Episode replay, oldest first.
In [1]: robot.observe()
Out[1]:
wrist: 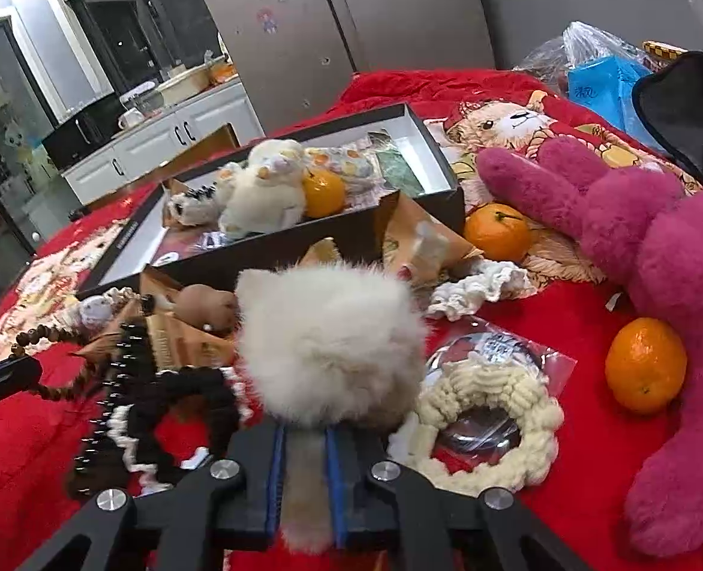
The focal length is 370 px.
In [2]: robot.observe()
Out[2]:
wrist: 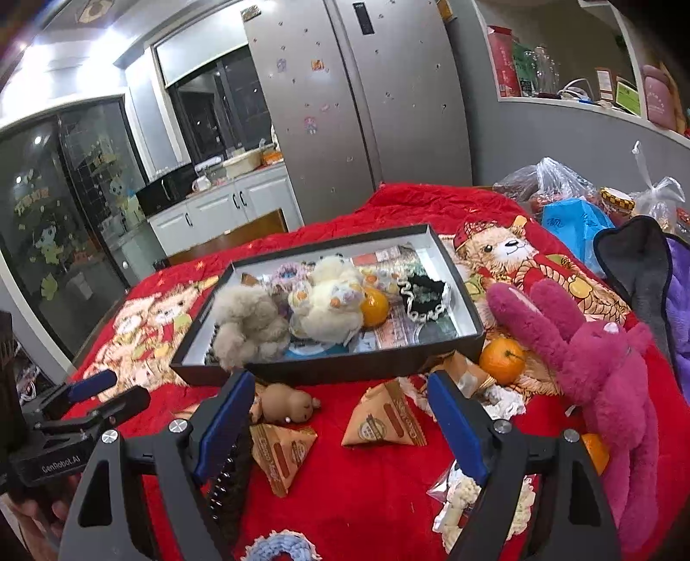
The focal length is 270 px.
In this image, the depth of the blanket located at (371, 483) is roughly fifteen centimetres.
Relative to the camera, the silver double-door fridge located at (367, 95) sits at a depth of ninety centimetres.
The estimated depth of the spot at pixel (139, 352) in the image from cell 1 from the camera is eighteen centimetres.
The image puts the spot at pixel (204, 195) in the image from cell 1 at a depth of thirty centimetres.
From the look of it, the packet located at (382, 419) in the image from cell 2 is sixteen centimetres from the camera.
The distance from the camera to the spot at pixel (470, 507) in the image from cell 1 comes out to seven centimetres.
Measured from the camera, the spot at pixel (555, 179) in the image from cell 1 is nineteen centimetres away.
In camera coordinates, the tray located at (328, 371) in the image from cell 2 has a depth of twenty-one centimetres.
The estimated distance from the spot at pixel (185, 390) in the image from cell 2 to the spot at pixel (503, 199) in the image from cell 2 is fifty-nine centimetres.
